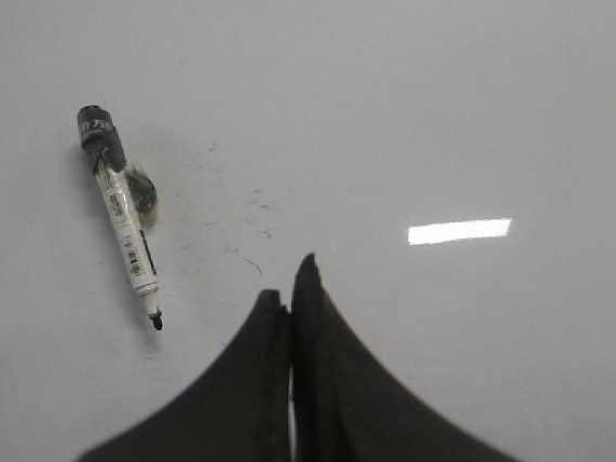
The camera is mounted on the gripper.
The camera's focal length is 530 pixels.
Prompt: From this vantage point, how far off is the white marker near x=125, y=220?
Response: roughly 0.307 m

Prompt: Find the depth of the whiteboard near x=467, y=100.
Response: roughly 0.340 m

Prompt: Roughly how far is the white marker near x=125, y=220 from the whiteboard near x=467, y=100 in the actual scene?
Response: roughly 0.225 m

Prompt: What depth does the camera see pixel x=356, y=81 at?
Response: roughly 0.341 m

Prompt: Camera-to-pixel x=206, y=328 range?
Response: roughly 0.327 m

Prompt: the camera and pixel x=534, y=19 less than 0.7 m apart?
Response: yes

Prompt: What distance is pixel x=273, y=285 from the camera at?
Response: roughly 0.330 m

